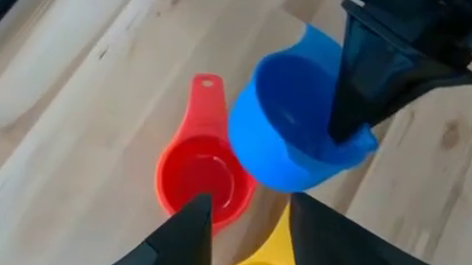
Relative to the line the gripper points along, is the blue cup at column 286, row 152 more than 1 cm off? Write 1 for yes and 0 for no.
1
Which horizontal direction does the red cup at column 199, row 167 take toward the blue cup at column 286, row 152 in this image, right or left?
Right.
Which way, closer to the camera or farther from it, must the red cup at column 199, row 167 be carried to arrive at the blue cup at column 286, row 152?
Closer.
